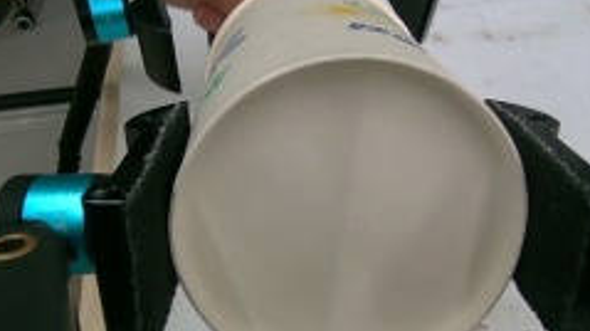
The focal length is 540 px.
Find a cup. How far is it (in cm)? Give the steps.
Position in the image: (349, 203)
Edge pixels: (205, 318), (448, 75)
Apparent span = sqrt((448 - 205)^2 + (318 - 75)^2) = 344 px
True span: about 5.3 cm
Distance from the camera = focal length * true span / apparent span = 540 * 5.3 / 344 = 8.3 cm
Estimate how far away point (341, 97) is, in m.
0.073
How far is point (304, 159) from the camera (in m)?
0.077
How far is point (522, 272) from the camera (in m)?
0.090
